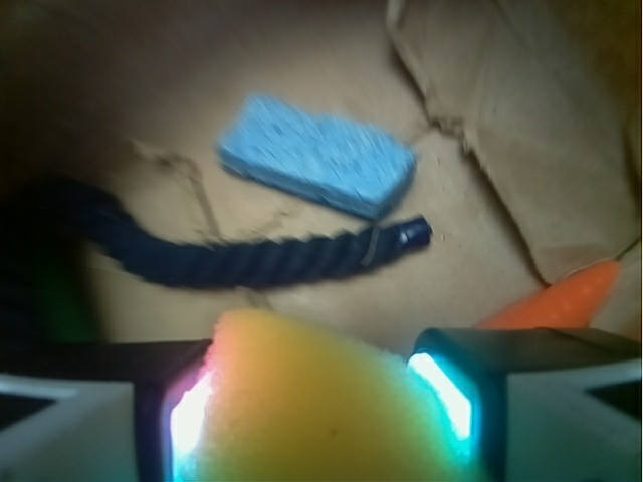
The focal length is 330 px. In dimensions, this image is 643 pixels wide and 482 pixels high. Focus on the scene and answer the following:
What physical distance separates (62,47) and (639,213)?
231 mm

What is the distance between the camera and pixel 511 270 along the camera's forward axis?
128mm

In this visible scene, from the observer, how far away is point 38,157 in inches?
5.23

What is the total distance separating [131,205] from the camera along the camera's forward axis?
0.468 ft

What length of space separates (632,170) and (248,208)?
15.8cm

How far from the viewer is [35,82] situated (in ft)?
0.371

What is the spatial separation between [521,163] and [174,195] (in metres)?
0.145

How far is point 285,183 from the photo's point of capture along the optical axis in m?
0.129

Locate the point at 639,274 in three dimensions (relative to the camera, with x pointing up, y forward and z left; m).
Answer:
(-0.011, 0.107, -0.121)

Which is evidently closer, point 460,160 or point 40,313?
point 40,313

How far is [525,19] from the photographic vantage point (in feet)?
0.418

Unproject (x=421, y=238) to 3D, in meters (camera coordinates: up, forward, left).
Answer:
(0.003, 0.124, -0.044)

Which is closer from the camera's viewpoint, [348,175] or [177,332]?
[348,175]

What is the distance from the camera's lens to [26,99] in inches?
4.51

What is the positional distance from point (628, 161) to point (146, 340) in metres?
0.213

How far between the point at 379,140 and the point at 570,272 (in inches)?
3.48

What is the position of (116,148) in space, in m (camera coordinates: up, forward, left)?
(0.043, 0.142, 0.084)

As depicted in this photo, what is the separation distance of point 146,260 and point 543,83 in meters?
0.178

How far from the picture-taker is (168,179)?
143mm

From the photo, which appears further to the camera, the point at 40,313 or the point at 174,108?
the point at 174,108

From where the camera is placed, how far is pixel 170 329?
13.8cm
